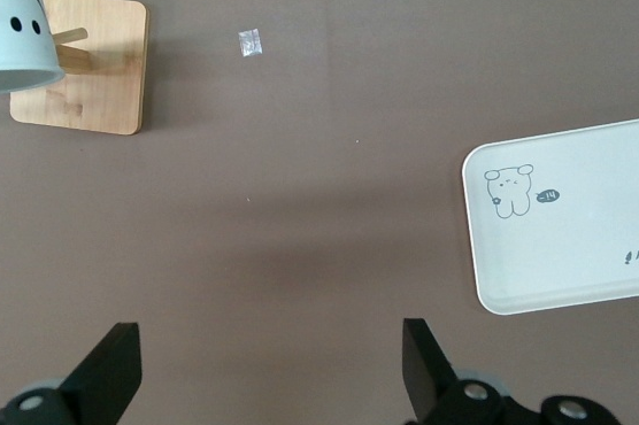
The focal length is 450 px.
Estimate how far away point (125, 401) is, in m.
0.136
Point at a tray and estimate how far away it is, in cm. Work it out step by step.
Pixel: (568, 206)
Edges: (561, 132), (585, 303)
Size in pixels = √((585 − 561)² + (303 − 132)²) = 173 px
Real size ≈ 21.8 cm
Depth = focal length × real size ÷ size in pixels = 450 × 21.8 ÷ 173 = 56.7 cm
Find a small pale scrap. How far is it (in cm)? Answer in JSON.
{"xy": [251, 47], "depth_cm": 53.2}
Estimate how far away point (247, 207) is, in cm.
55.5
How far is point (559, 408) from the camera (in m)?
0.096
